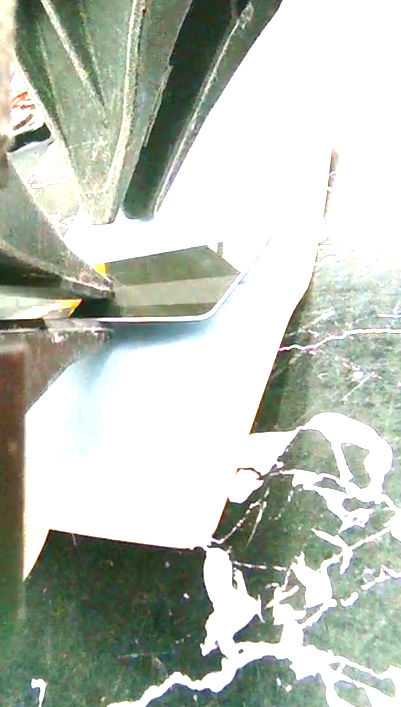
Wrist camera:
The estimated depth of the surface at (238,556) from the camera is 109 millimeters.
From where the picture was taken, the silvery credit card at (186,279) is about 148 millimeters away.
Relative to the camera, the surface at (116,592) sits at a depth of 115 millimeters.
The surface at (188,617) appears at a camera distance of 105 millimeters.
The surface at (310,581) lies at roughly 100 millimeters from the camera.
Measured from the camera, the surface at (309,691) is 90 millimeters away.
